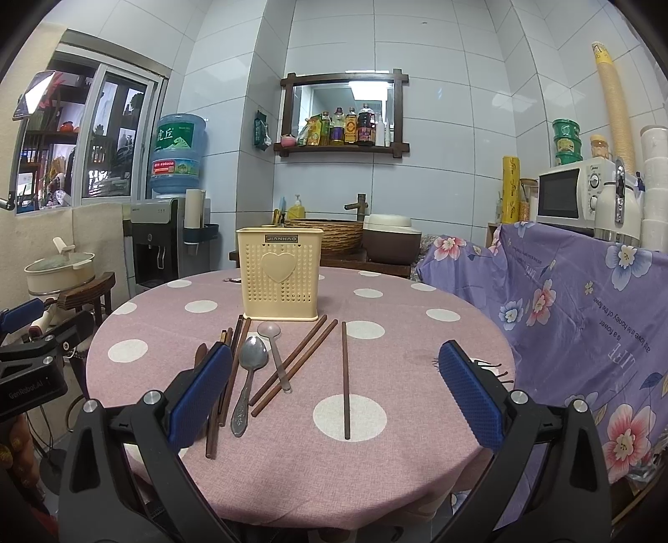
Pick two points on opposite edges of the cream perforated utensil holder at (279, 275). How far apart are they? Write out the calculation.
Physical size ≈ 13.0 cm
Opposite edges: (241, 272), (318, 274)
Size in the image = √((318 − 241)² + (274 − 272)²) = 77 px
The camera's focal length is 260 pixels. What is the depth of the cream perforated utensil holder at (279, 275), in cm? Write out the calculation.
Depth = focal length × physical size ÷ size in the image = 260 × 13.0 ÷ 77 = 43.9 cm
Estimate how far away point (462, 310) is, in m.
0.508
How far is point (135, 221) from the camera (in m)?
0.920
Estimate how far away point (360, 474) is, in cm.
15.1
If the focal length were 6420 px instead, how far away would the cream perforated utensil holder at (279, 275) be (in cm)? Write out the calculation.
Depth = focal length × physical size ÷ size in the image = 6420 × 13.0 ÷ 77 = 1083.9 cm
